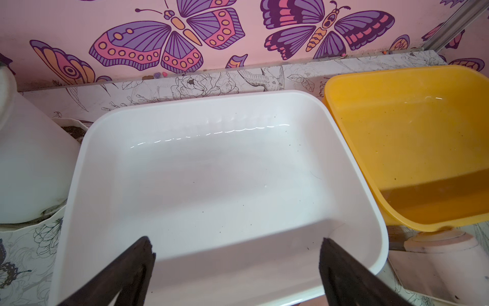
The TCP must translate sideways to align with the pink sharpener at (436, 246), by 21.9 centimeters right.
From the viewpoint of this photo, the pink sharpener at (436, 246) is 18.7 centimeters away.
